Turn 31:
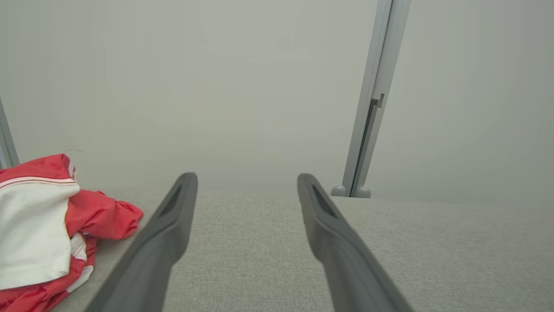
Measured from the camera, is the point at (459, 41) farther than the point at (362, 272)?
Yes.
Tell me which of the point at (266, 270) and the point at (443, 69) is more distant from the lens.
The point at (443, 69), it's more distant.
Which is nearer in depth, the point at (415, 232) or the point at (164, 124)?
It's the point at (415, 232).
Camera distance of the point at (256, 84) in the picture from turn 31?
It's 646 millimeters away.
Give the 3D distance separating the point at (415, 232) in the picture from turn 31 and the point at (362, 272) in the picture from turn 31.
I'd say 359 millimeters.
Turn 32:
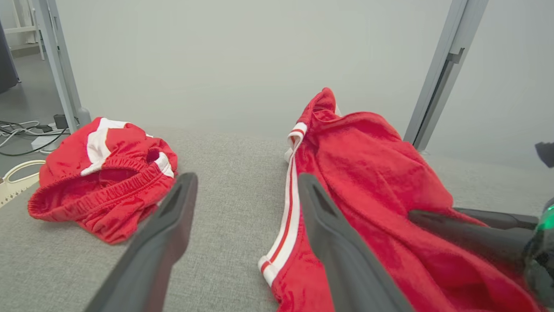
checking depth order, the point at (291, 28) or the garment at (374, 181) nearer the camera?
Looks like the garment at (374, 181).
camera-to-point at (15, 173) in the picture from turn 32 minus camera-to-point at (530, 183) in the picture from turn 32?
That's about 260 millimeters.
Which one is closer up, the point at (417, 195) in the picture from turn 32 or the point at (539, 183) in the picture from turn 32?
Closer: the point at (417, 195) in the picture from turn 32
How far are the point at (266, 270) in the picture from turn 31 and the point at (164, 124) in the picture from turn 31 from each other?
That's roughly 527 millimeters.
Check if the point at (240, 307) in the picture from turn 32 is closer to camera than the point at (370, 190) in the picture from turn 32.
Yes.
